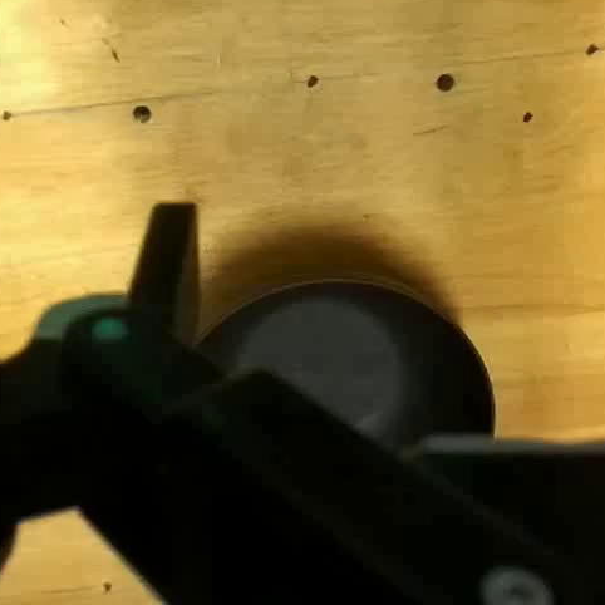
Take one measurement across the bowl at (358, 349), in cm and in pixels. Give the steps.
Physical span ≈ 14.8 cm
Edges: (248, 303), (494, 413)
Span in the image = √((494 - 248)² + (413 - 303)²) = 269 px
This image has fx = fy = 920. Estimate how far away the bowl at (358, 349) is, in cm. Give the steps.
Distance from the camera = focal length · physical span / span in the image = 920 · 14.8 / 269 = 50.6 cm
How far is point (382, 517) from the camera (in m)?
0.075
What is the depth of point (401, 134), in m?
0.500
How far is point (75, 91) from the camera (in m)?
0.487
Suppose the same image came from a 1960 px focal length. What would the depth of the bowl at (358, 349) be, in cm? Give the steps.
Distance from the camera = focal length · physical span / span in the image = 1960 · 14.8 / 269 = 107.8 cm
